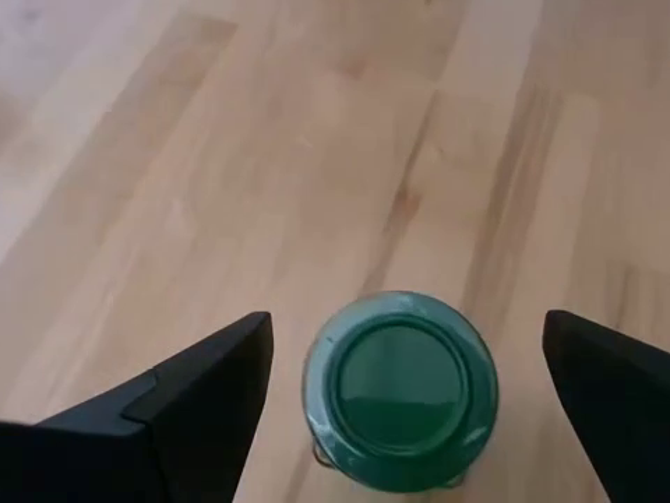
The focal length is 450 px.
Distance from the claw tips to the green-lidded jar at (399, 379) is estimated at 1.3 centimeters.
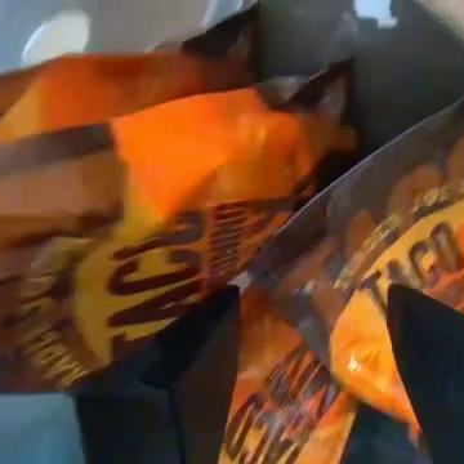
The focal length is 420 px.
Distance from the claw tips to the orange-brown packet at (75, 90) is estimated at 7.4 centimeters.
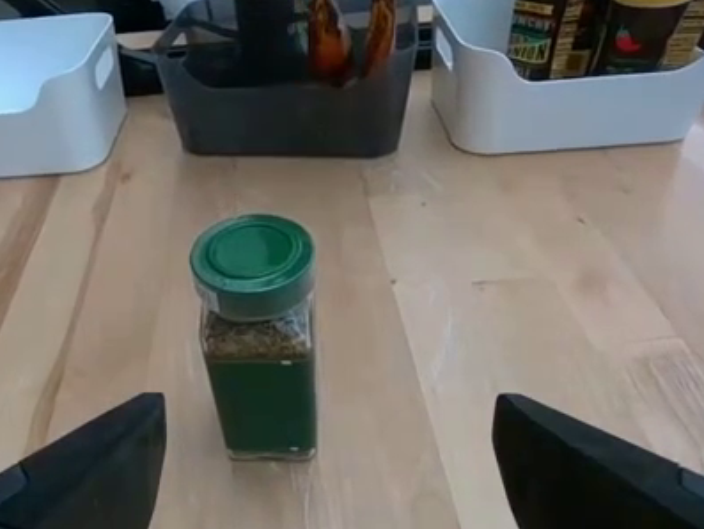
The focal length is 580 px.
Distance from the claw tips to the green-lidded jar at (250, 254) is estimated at 10.4 centimeters.
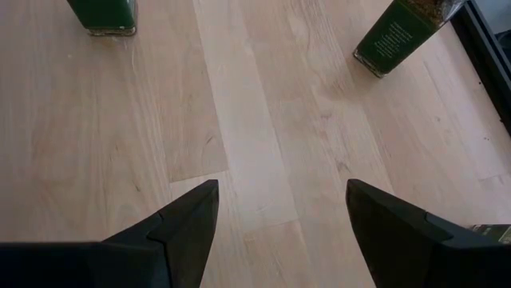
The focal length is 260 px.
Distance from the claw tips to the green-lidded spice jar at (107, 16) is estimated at 20.7 centimeters.
